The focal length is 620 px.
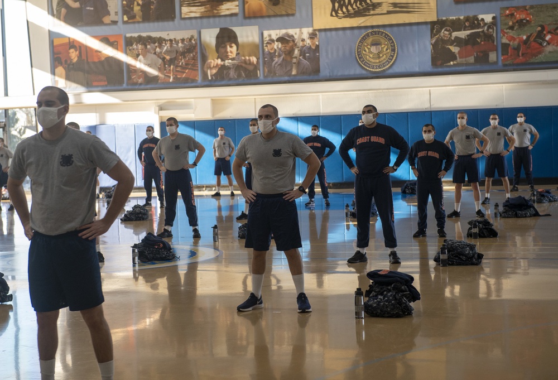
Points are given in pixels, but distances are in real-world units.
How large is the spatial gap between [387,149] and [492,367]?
5.00m

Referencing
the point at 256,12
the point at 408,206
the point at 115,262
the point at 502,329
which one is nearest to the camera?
the point at 502,329

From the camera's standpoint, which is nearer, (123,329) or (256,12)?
(123,329)

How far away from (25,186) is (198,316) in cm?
2651

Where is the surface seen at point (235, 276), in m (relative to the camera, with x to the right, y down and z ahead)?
(-0.62, 1.23, 8.89)

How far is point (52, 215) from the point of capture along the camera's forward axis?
4.31 metres

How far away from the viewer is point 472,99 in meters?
25.7

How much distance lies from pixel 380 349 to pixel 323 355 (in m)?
0.51

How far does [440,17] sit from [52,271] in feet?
77.5

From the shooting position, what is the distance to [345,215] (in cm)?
1641

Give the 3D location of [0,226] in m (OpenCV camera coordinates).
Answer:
(-7.53, 0.98, 16.83)

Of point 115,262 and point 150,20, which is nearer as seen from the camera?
point 115,262

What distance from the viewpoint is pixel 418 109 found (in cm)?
2608

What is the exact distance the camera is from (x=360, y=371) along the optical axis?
16.0ft

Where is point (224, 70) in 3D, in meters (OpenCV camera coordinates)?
(-2.35, -5.19, 26.92)

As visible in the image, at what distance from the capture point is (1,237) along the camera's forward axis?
47.2 feet

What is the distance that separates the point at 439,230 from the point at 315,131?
7.65m

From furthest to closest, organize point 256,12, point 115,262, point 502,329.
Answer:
point 256,12 > point 115,262 > point 502,329

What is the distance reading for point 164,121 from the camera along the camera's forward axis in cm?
2805

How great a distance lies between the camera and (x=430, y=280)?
8172 millimetres

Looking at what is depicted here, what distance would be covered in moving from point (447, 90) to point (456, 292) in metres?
19.7

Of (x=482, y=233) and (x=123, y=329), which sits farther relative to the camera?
(x=482, y=233)

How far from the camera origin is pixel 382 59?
2570 centimetres
